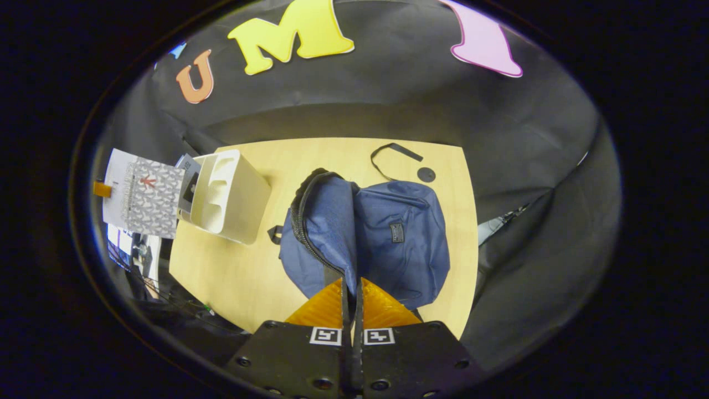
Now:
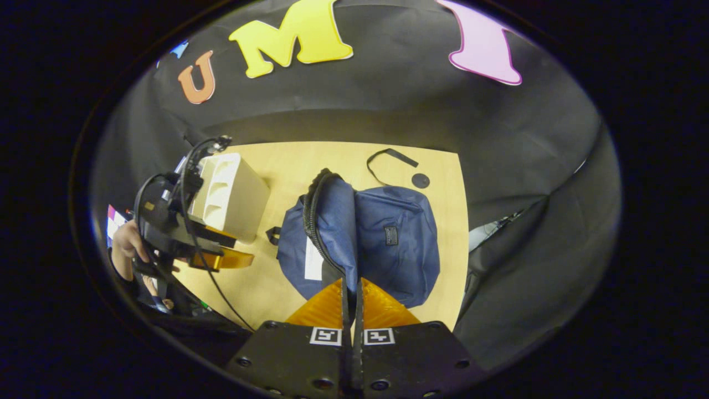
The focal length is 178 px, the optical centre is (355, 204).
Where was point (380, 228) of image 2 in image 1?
[385, 226]
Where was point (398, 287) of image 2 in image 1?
[406, 286]
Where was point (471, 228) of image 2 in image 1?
[478, 223]
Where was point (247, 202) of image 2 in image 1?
[248, 200]
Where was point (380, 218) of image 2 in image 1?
[385, 215]
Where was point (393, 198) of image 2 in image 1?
[397, 194]
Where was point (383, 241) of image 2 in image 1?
[389, 239]
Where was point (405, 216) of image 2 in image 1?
[411, 213]
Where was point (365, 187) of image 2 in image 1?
[370, 183]
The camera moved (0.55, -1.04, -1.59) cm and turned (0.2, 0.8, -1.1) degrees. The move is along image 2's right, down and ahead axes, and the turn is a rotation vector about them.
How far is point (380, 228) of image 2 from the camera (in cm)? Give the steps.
In image 1: (385, 226)
Lens distortion: small
With the camera's turn undone = (385, 226) rotated by (-0.2, -0.8, 1.1) degrees = (382, 227)
Shift in x = 382 - 380 = 2 px, too small to triangulate
Depth by eye: about 41.2 cm
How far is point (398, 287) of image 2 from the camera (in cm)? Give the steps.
In image 1: (406, 286)
Lens distortion: too large to triangulate
Depth by eye: about 34.3 cm
